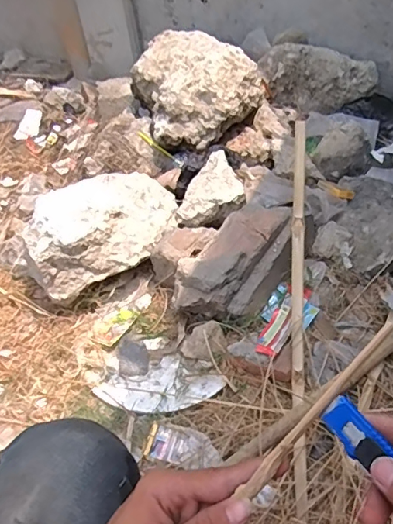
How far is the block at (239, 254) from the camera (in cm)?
106.7
